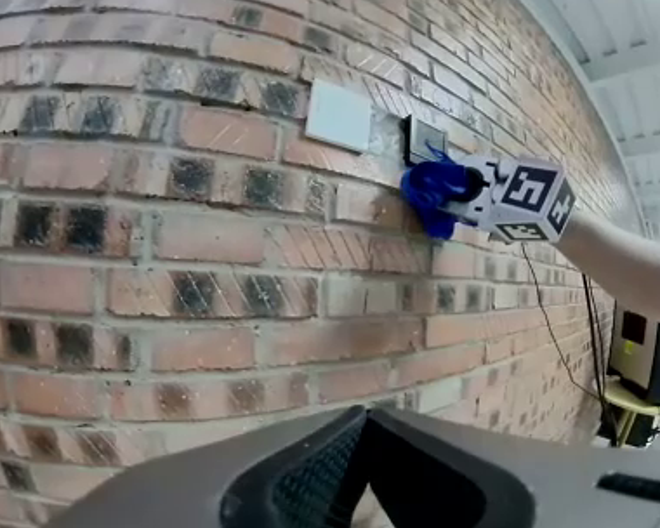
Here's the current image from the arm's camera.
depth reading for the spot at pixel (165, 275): 25.3 cm
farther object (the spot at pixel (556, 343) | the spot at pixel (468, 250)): the spot at pixel (556, 343)
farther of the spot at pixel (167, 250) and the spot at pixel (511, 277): the spot at pixel (511, 277)
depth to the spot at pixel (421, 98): 40.2 cm
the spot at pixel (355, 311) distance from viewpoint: 34.3 cm
